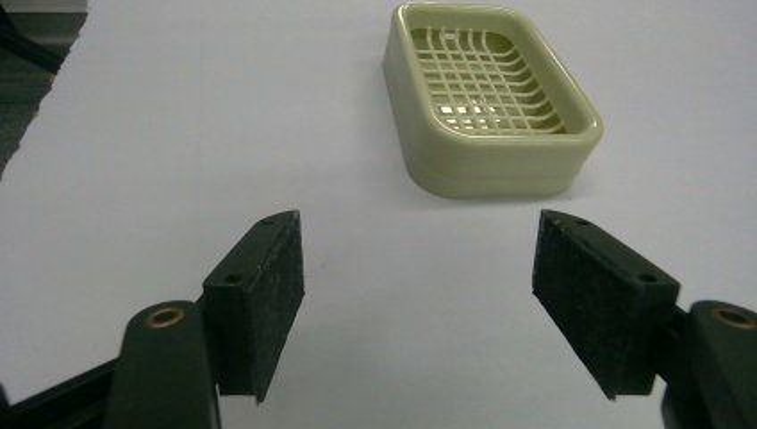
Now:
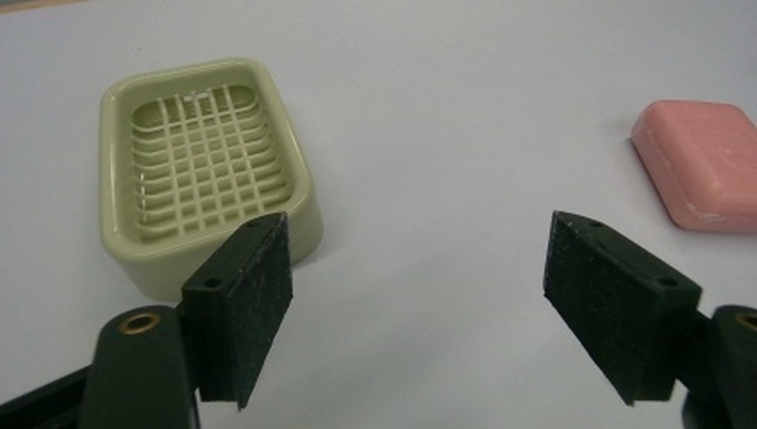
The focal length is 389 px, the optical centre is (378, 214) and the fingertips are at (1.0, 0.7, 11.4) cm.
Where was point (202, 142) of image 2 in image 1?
[468, 71]
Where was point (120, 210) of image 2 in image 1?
[431, 102]
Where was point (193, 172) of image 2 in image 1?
[466, 94]
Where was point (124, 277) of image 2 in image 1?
[401, 164]
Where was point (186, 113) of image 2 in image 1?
[448, 45]
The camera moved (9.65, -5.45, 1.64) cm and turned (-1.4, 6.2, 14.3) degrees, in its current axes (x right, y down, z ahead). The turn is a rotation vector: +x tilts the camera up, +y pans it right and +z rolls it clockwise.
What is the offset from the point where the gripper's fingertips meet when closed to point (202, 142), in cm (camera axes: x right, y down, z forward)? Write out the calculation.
Same point in image 1: (468, 71)
Lens distortion: small
With the camera's turn undone = (468, 71) rotated by (1.4, -6.2, -14.3) degrees = (387, 50)
Parallax in x = 387 - 202 = 185 px
Pixels from centre = 387 - 378 = 9 px
Depth = (focal length * move right - pixels from centre * move ahead) / parallax = (389 * 9.65 - 9 * 1.64) / 185 = (3753.85 - 14.76) / 185 = 3739.09 / 185 = 20.2 cm
Right of the camera = (x - centre x) * depth / focal length = (202 - 378) * 20.2 / 389 = -9.1 cm
Down from the camera = (y - centre y) * depth / focal length = (142 - 214) * 20.2 / 389 = -3.7 cm
From the fingertips = (right, down, depth) - fingertips = (-9.1, -3.7, 20.2) - (1.0, 0.7, 11.4) = (-10.1, -4.4, 8.8) cm
Between the fingers? no
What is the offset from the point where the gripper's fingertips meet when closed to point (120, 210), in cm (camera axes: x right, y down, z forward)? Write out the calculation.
Same point in image 1: (431, 102)
Lens distortion: small
With the camera's turn undone = (431, 102) rotated by (1.4, -6.2, -14.3) degrees = (359, 88)
Parallax in x = 359 - 120 = 239 px
Pixels from centre = 359 - 378 = -19 px
Depth = (focal length * move right - pixels from centre * move ahead) / parallax = (389 * 9.65 - (-19) * 1.64) / 239 = (3753.85 - (-31.16)) / 239 = 3785.01 / 239 = 15.8 cm
Right of the camera = (x - centre x) * depth / focal length = (120 - 378) * 15.8 / 389 = -10.5 cm
Down from the camera = (y - centre y) * depth / focal length = (210 - 214) * 15.8 / 389 = -0.2 cm
From the fingertips = (right, down, depth) - fingertips = (-10.5, -0.2, 15.8) - (1.0, 0.7, 11.4) = (-11.5, -0.9, 4.4) cm
Between the fingers? no
